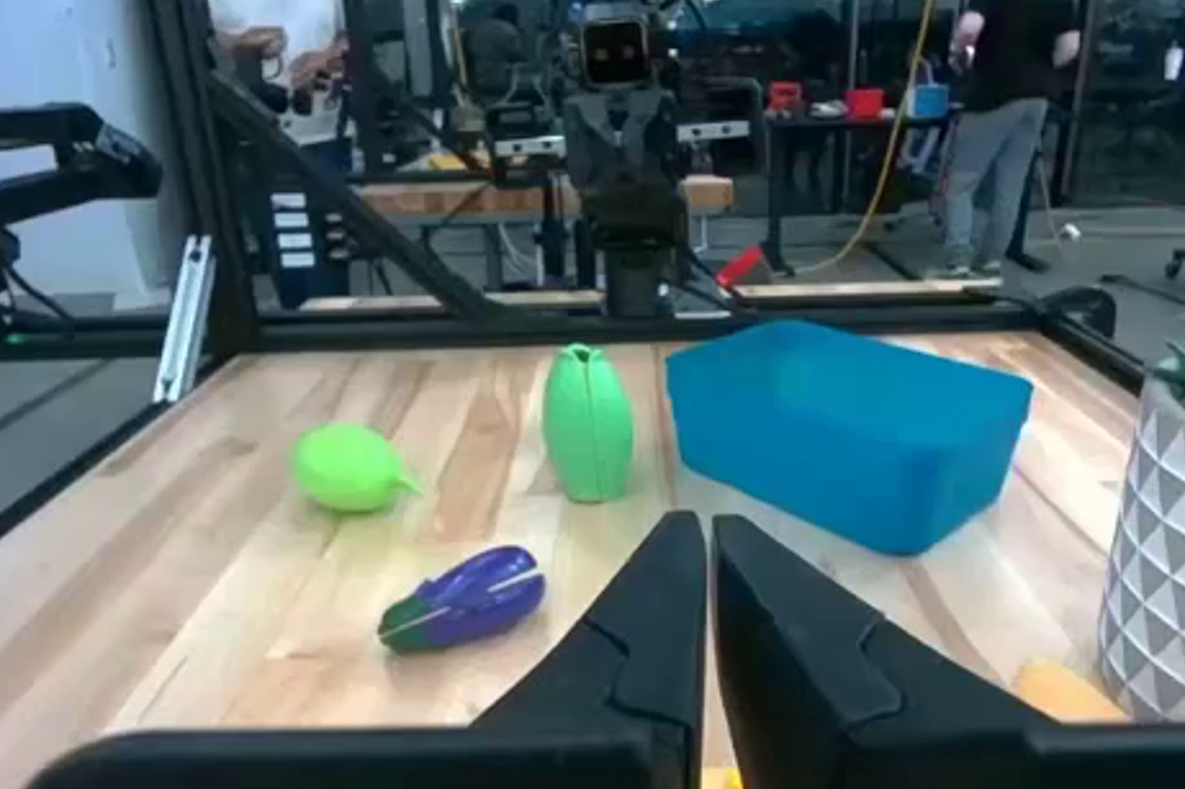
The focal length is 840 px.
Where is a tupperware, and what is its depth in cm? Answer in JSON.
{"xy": [841, 427], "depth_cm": 42.7}
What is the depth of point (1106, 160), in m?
4.822
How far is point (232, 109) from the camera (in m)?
0.677
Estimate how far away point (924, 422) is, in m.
0.522
